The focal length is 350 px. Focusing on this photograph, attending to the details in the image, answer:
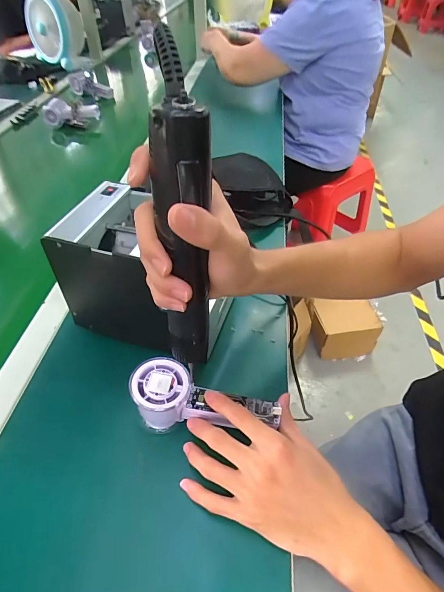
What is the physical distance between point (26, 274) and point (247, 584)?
69.43 inches

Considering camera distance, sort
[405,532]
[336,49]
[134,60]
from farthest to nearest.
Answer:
[134,60] → [336,49] → [405,532]

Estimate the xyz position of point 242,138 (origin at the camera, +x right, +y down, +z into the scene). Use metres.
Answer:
(0.070, -0.539, 1.229)

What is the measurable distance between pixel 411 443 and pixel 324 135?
1080mm

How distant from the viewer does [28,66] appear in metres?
1.472

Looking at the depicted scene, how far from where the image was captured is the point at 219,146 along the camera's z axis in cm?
120.7

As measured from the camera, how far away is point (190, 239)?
21.1cm

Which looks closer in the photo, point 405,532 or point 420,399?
point 405,532

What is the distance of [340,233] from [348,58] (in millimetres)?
748

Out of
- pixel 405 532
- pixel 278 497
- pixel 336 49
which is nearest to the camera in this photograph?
pixel 278 497

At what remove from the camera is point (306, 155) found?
1.272m

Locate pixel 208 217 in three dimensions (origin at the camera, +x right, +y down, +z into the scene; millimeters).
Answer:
(-8, -47, 213)

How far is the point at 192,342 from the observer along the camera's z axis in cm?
29.0

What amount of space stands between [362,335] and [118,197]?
1.113 meters

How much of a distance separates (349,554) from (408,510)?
16.7 centimetres

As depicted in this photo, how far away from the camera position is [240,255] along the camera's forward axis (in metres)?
0.240

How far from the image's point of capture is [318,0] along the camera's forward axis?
0.926 meters

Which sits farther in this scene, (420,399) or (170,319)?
(420,399)

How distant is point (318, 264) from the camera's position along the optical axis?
33.8 centimetres

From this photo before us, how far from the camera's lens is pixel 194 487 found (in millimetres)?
312

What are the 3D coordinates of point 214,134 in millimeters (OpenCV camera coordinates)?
(-26, -522, 1162)

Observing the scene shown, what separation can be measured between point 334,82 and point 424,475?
44.80 inches
